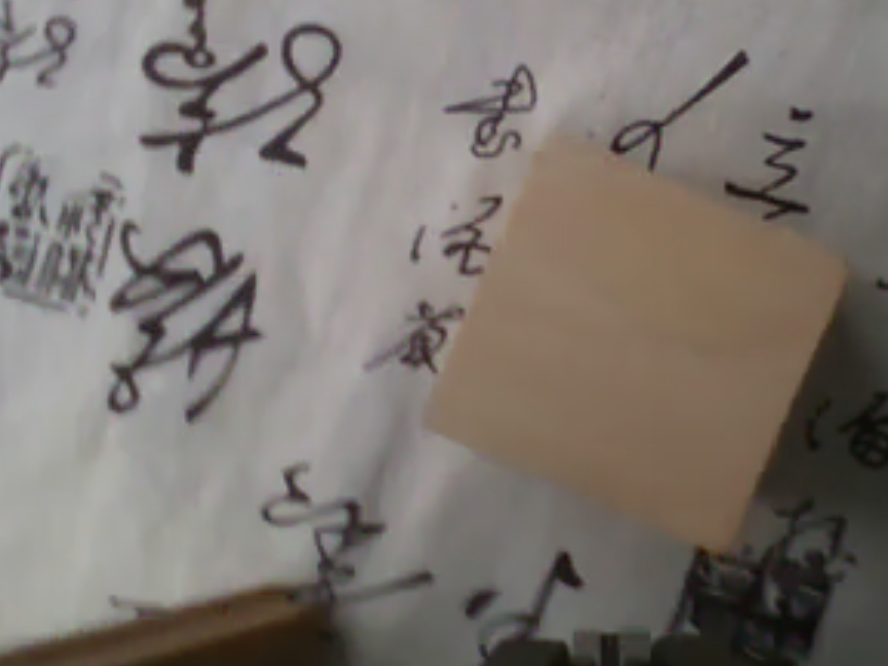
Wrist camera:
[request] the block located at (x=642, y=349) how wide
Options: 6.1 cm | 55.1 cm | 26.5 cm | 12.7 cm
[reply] 6.1 cm
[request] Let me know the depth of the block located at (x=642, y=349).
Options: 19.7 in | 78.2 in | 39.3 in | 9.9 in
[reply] 9.9 in
